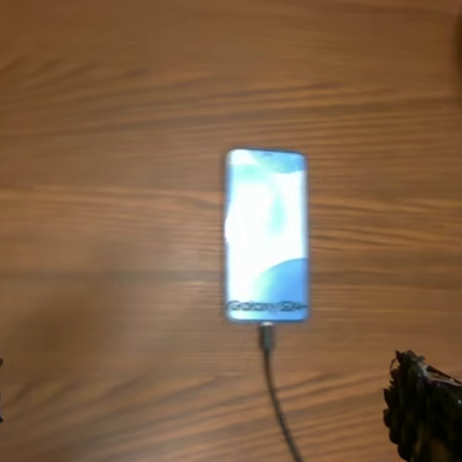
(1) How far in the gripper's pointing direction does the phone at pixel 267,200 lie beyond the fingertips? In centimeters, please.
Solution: 28.5
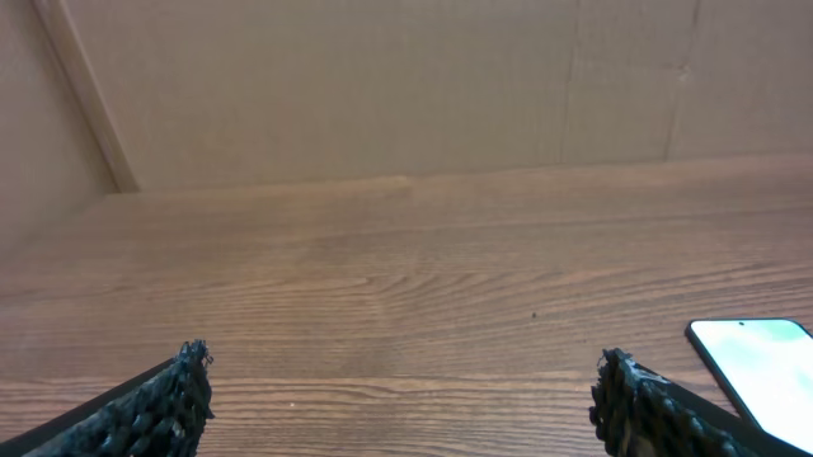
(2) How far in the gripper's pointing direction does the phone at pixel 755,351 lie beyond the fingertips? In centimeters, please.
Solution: 14.7
